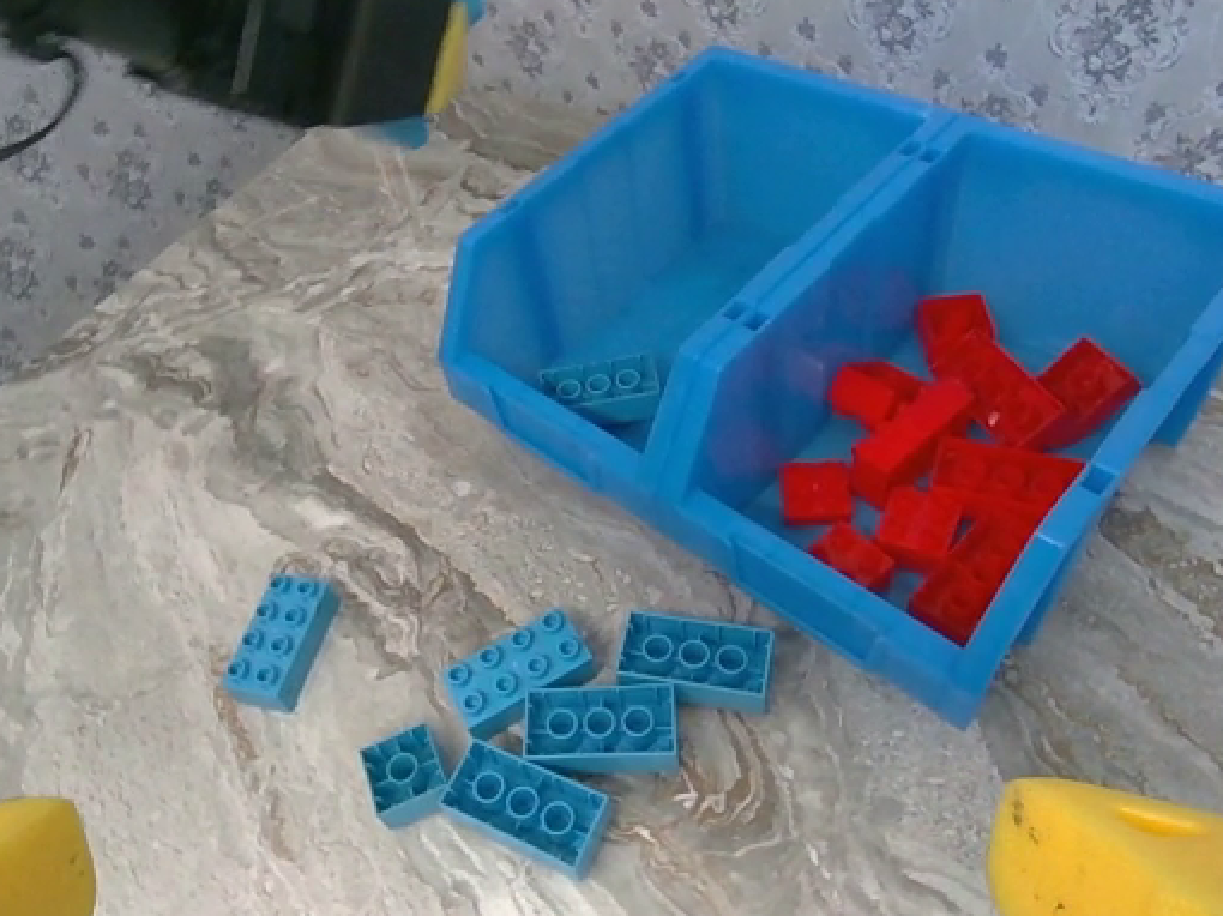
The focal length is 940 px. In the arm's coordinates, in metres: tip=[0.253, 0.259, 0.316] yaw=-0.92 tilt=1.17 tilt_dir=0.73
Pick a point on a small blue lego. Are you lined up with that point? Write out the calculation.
Small blue lego: at (533, 811)
Going straight down, the gripper lands: below the picture
Offset right in the picture ≈ -0.054 m
Offset up in the picture ≈ 0.112 m
Picture right, in the arm's axes = (cos(yaw), sin(yaw)) = (cos(-0.92), sin(-0.92)) = (0.606, -0.796)
Picture up, in the arm's axes = (-sin(yaw), cos(yaw)) = (0.796, 0.606)
Move = offset right × picture right + offset up × picture up = -0.054 × (0.606, -0.796) + 0.112 × (0.796, 0.606) = (0.056, 0.111) m
New position = tip + move = (0.253, 0.259) + (0.056, 0.111) = (0.309, 0.370) m
Length of the move = √(0.056² + 0.111²) = 0.124 m
Lined up (within 0.02 m)? 0.124 ≥ 0.02, so no
